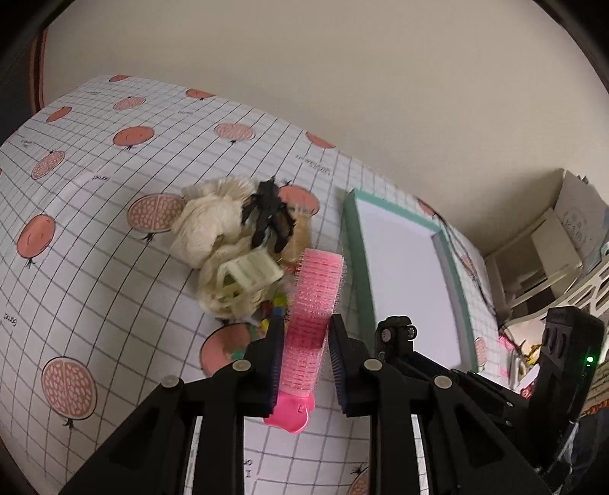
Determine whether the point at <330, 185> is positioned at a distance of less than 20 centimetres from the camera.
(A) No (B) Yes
(A)
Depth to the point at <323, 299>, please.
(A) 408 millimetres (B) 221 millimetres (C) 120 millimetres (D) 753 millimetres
(C)
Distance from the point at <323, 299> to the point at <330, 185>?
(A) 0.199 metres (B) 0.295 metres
(B)
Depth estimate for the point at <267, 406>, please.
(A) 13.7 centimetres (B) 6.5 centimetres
(B)
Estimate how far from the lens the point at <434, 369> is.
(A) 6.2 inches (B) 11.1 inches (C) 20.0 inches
(A)
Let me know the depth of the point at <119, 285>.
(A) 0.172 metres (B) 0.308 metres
(A)
